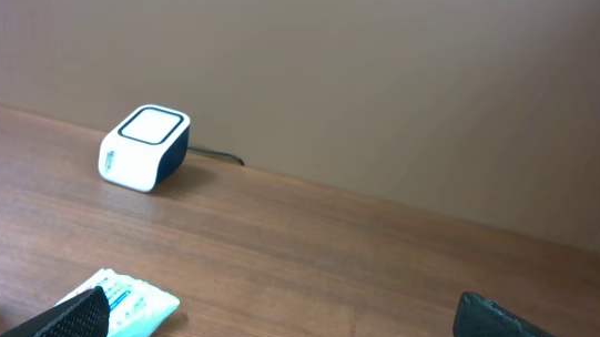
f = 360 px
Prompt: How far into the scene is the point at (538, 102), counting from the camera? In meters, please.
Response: 0.562 m

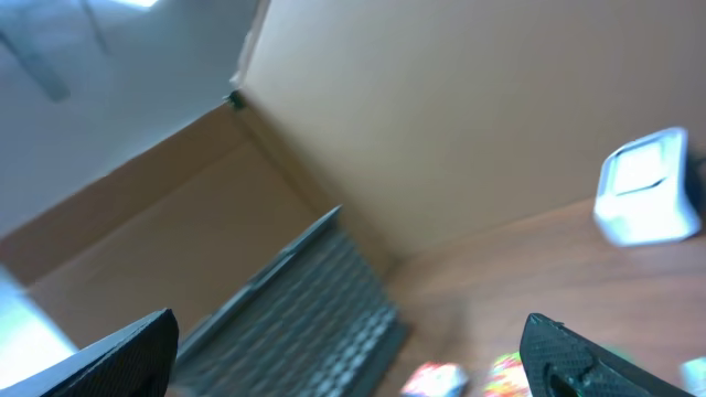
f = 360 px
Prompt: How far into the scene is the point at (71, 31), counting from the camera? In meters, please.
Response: 2.767 m

